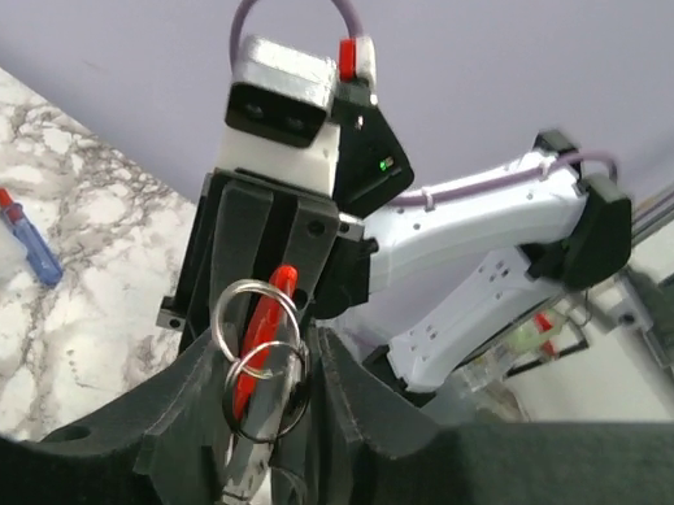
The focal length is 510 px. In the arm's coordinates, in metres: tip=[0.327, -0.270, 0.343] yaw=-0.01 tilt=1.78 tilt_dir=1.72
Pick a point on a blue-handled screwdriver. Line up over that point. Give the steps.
Blue-handled screwdriver: at (48, 270)
Where the gripper would land: below the picture
Offset right in the picture: about -0.077 m
Offset up in the picture: about 0.312 m
Picture right, in the arm's axes = (cos(yaw), sin(yaw)) = (cos(-0.01), sin(-0.01)) = (1.000, -0.010)
Picture up, in the arm's axes = (-sin(yaw), cos(yaw)) = (0.010, 1.000)
Move = offset right * picture right + offset up * picture up = -0.077 * (1.000, -0.010) + 0.312 * (0.010, 1.000) = (-0.074, 0.313) m
New position = tip + move = (0.327, -0.270) + (-0.074, 0.313) = (0.253, 0.043) m
Length of the move = sqrt((-0.074)^2 + 0.313^2) = 0.322 m
Lined up to begin with (within 0.02 m)? 0.322 >= 0.02, so no
